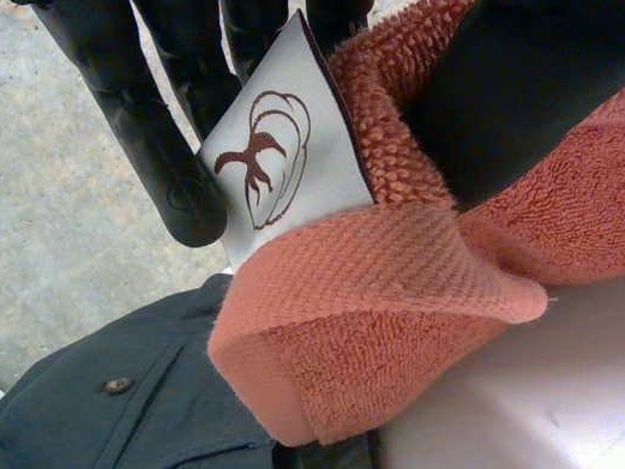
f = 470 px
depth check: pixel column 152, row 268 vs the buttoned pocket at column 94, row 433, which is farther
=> Pixel column 152, row 268.
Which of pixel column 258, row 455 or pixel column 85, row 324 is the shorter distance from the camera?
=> Pixel column 258, row 455.
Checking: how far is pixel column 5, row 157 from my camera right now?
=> 57.3 cm.
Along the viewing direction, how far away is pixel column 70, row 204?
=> 60.1 cm.
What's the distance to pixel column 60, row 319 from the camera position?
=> 62.2 cm.
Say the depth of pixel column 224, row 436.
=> 22.0 cm.
